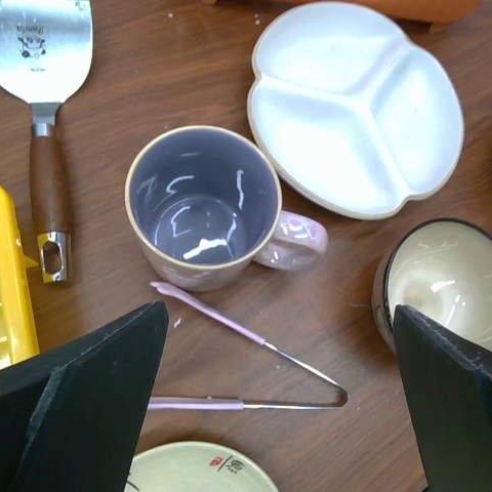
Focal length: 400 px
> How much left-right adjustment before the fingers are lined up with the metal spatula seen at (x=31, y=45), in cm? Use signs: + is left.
+20.2
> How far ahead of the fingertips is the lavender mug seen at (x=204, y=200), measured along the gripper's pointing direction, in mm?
160
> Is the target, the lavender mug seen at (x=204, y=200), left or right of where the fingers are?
left
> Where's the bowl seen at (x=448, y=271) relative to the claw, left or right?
right
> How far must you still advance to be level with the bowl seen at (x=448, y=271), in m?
0.145
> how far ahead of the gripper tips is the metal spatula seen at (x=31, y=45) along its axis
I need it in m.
0.247
